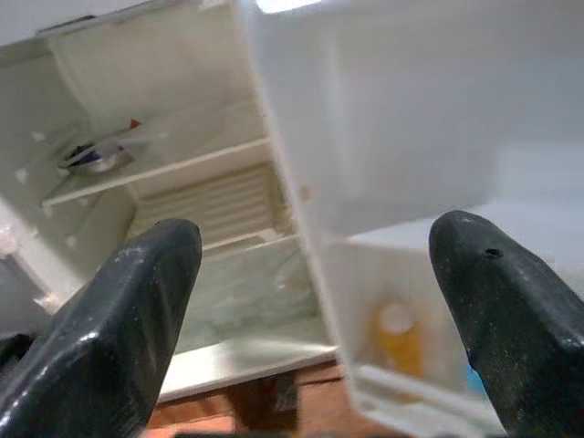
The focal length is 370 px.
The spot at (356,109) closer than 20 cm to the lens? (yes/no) No.
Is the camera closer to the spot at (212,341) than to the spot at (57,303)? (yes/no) No.
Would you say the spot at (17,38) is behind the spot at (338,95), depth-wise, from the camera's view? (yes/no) Yes.
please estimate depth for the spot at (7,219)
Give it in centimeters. 48.2 cm.
